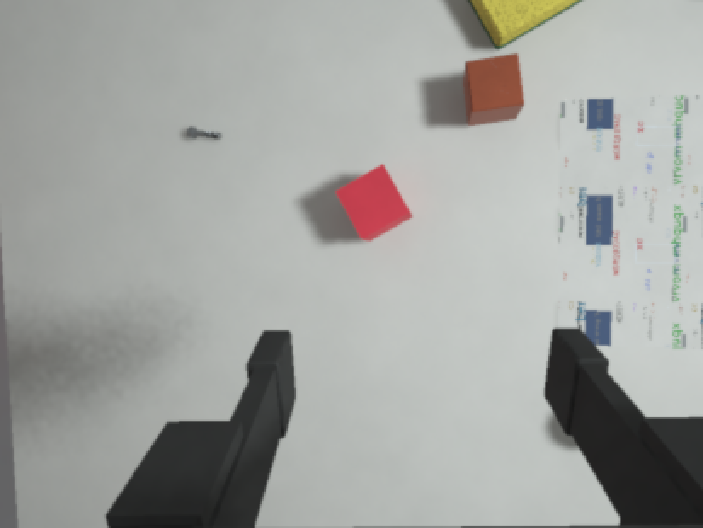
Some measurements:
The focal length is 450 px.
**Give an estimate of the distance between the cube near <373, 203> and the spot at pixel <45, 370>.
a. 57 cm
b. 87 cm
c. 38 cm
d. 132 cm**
c. 38 cm

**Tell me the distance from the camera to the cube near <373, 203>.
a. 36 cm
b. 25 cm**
a. 36 cm

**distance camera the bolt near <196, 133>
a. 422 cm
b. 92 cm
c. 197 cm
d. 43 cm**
d. 43 cm

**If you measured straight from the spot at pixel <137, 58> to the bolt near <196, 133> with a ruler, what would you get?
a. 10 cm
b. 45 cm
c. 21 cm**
a. 10 cm

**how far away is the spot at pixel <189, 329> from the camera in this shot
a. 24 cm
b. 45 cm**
b. 45 cm

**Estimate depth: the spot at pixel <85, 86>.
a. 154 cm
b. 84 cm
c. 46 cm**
c. 46 cm

